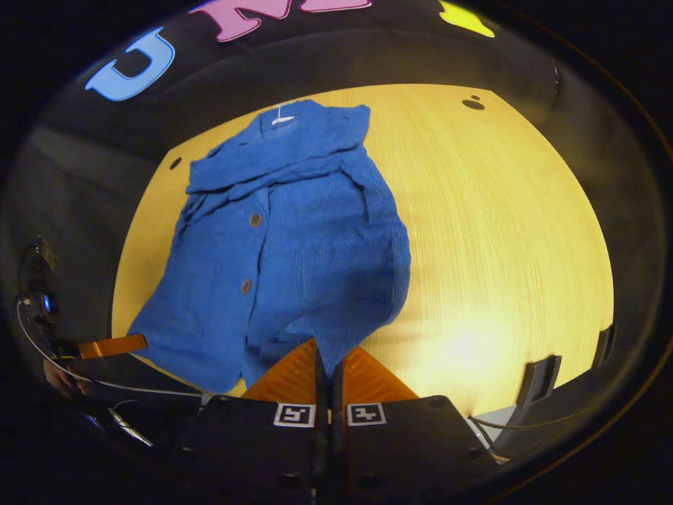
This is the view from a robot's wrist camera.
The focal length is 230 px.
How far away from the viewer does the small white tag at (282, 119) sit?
About 43.4 cm.
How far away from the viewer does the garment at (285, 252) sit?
About 28.9 cm.
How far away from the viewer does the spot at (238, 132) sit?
About 50.0 cm.
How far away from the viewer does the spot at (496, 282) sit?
About 22.1 cm.
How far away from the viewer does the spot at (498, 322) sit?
About 20.3 cm.
